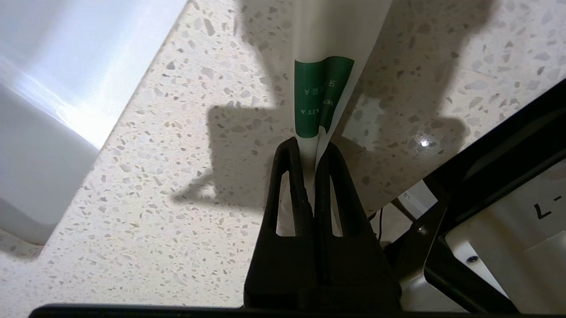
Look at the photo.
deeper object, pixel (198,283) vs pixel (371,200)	pixel (198,283)
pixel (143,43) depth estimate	25.6 centimetres
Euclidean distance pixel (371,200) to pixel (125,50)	25.0 centimetres
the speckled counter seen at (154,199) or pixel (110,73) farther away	pixel (110,73)
